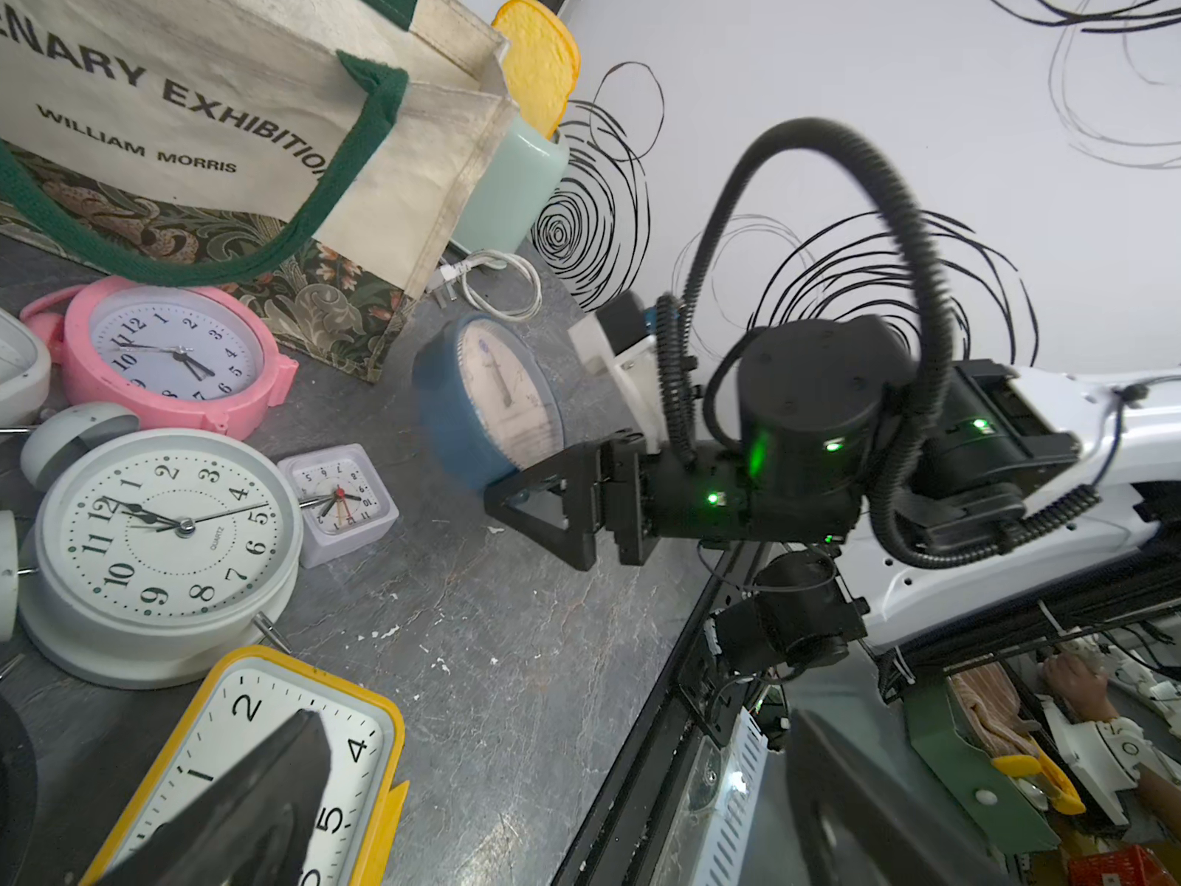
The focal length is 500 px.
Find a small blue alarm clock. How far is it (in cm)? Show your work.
Position in the image: (466, 404)
Edges: (446, 325), (517, 469)
Size in the image = sqrt((517 - 446)**2 + (469 - 325)**2) = 161 px
Physical size ~ 9.5 cm
Distance = focal length * physical size / size in the image = 500 * 9.5 / 161 = 29.5 cm
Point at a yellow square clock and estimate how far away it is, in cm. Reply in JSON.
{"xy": [259, 684], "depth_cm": 23.7}
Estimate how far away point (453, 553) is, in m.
0.383
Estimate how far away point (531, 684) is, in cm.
36.5
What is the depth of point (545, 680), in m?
0.373
